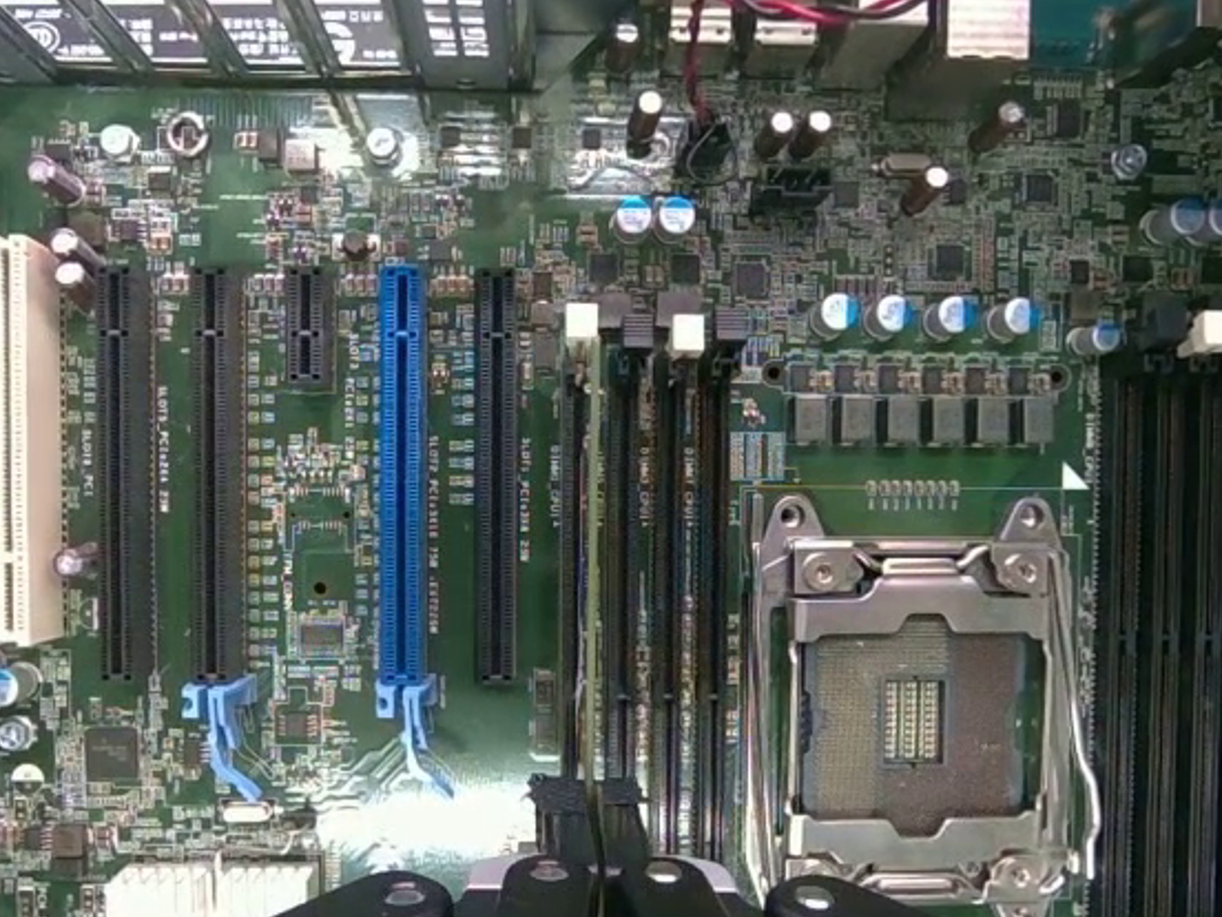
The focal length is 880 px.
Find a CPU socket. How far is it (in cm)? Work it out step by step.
Location: (915, 723)
Edges: (745, 713), (1081, 719)
Span in pixels = √((1081 − 745)² + (719 − 713)²) = 336 px
Actual span ≈ 7.9 cm
Distance = focal length × actual span / span in pixels = 880 × 7.9 / 336 = 20.7 cm
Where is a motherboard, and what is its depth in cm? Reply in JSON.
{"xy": [379, 461], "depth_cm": 19.1}
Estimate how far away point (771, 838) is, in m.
0.20
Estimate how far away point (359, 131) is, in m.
0.20
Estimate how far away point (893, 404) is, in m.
0.20
